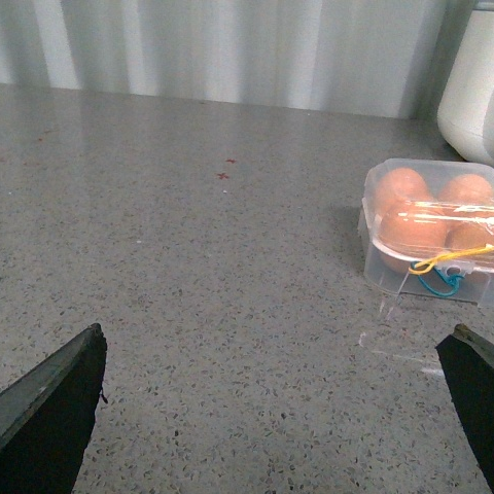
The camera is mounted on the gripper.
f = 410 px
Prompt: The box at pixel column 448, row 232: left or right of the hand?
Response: Right, I think.

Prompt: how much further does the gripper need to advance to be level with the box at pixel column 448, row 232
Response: 15.4 centimetres more.

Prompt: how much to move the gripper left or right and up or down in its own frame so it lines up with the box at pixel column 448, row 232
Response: You'd move 12.6 centimetres right and 4.9 centimetres down.

